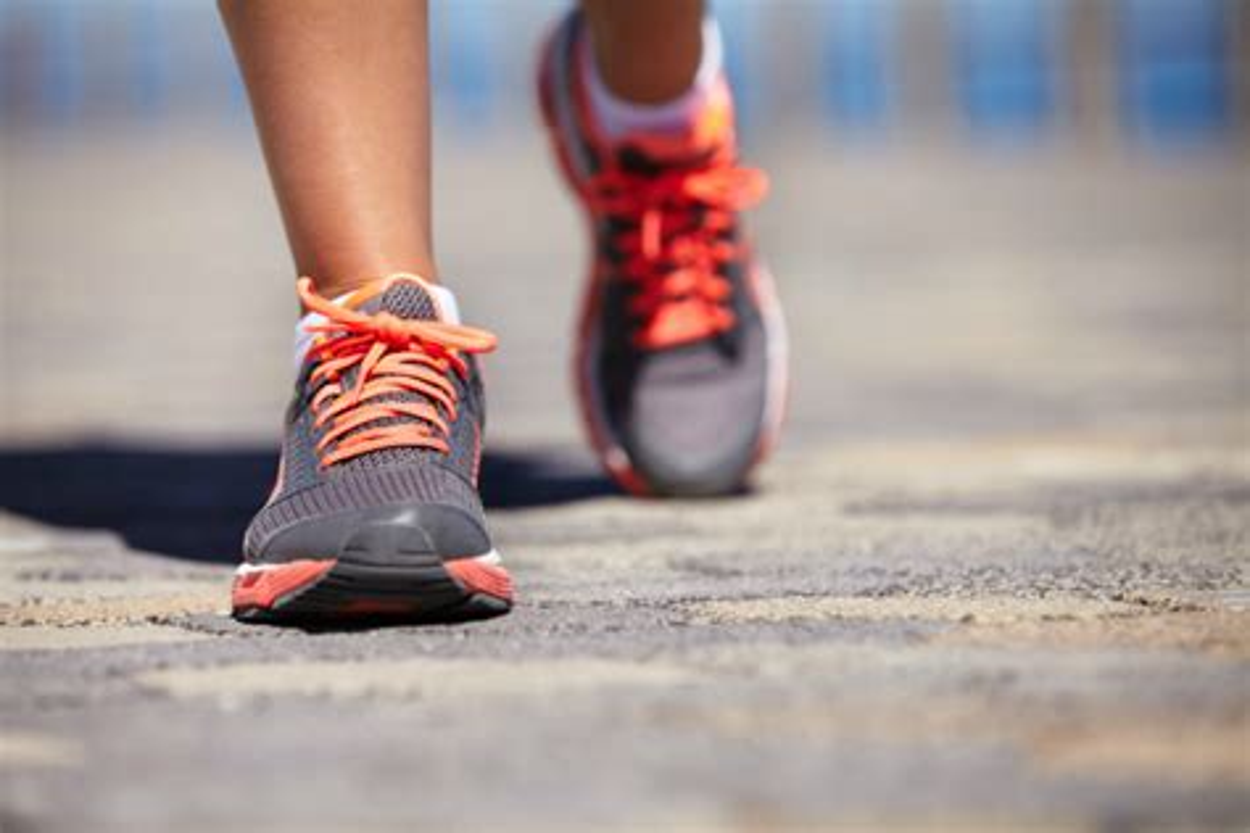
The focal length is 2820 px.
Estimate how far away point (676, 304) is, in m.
1.254
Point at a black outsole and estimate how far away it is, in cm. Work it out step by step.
Location: (381, 597)
Opposite edges: (236, 610), (507, 602)
Apparent span = sqrt((507 - 236)^2 + (610 - 602)^2) = 271 px
True span ≈ 8.8 cm
Depth = focal length * true span / apparent span = 2820 * 8.8 / 271 = 91.6 cm
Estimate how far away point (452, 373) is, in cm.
99.9
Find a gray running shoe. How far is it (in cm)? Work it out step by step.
Location: (665, 293)
Opposite edges: (576, 14), (713, 494)
Apparent span = sqrt((713 - 576)^2 + (494 - 14)^2) = 499 px
True span ≈ 22.2 cm
Depth = focal length * true span / apparent span = 2820 * 22.2 / 499 = 125.5 cm
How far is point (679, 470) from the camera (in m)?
1.218
